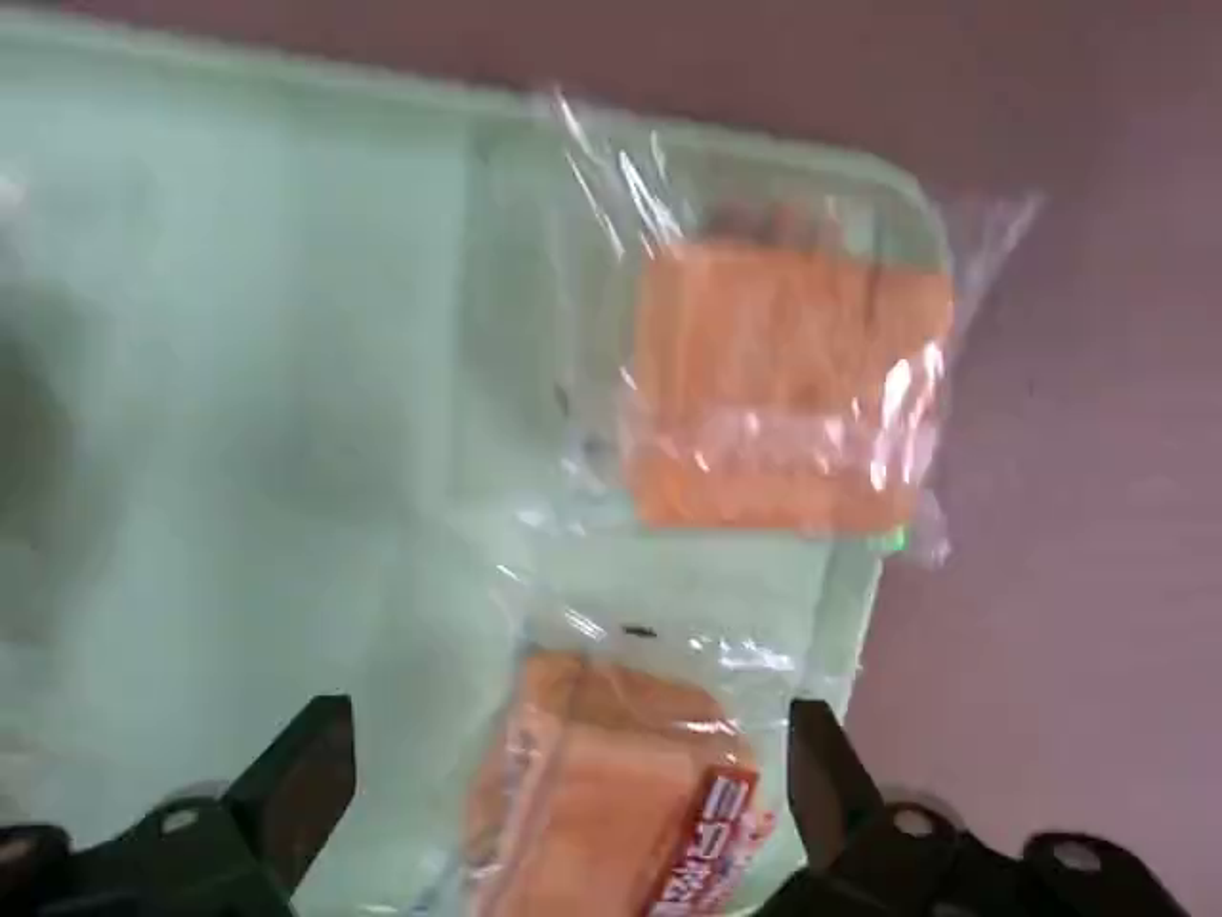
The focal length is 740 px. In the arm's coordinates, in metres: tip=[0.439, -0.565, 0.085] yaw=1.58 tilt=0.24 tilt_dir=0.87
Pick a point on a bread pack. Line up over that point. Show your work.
Bread pack: pixel (631, 803)
Spot straight below the gripper: (543, 554)
Error right in the picture ≈ 0.022 m
Error up in the picture ≈ -0.071 m
Picture right, in the arm's axes = (cos(yaw), sin(yaw)) = (cos(1.58), sin(1.58)) = (-0.009, 1.000)
Picture up, in the arm's axes = (-sin(yaw), cos(yaw)) = (-1.000, -0.009)
Move = error right · picture right + error up · picture up = 0.022 · (-0.009, 1.000) + (-0.071) · (-1.000, -0.009) = (0.071, 0.023) m
Goal = tip + move = (0.439, -0.565) + (0.071, 0.023) = (0.510, -0.542) m
Distance to move = √(0.071² + 0.023²) = 0.075 m
Lined up already (within 0.02 m)? 0.075 ≥ 0.02, so no
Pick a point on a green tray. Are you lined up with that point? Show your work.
Green tray: pixel (251, 438)
Spot straight below the gripper: (543, 554)
Error right in the picture ≈ -0.083 m
Error up in the picture ≈ 0.042 m
Picture right, in the arm's axes = (cos(yaw), sin(yaw)) = (cos(1.58), sin(1.58)) = (-0.009, 1.000)
Picture up, in the arm's axes = (-sin(yaw), cos(yaw)) = (-1.000, -0.009)
Move = error right · picture right + error up · picture up = -0.083 · (-0.009, 1.000) + 0.042 · (-1.000, -0.009) = (-0.041, -0.083) m
Goal = tip + move = (0.439, -0.565) + (-0.041, -0.083) = (0.398, -0.648) m
Distance to move = √((-0.041)² + (-0.083)²) = 0.093 m
Lined up (within 0.02 m)? 0.093 ≥ 0.02, so no
